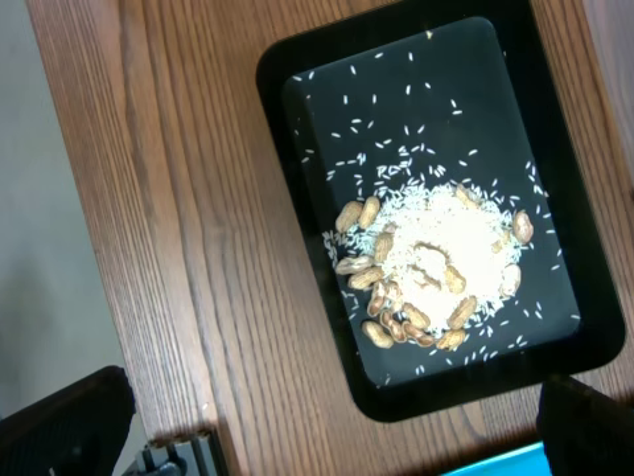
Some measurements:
In the wrist camera image, the vertical offset of the black tray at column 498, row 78 from the gripper's pointing line is 4.0 cm up.
In the photo, the black tray is found to the right of the gripper.
Depth-wise, along the approach, the black tray lies in front of the fingers by 26.5 cm.
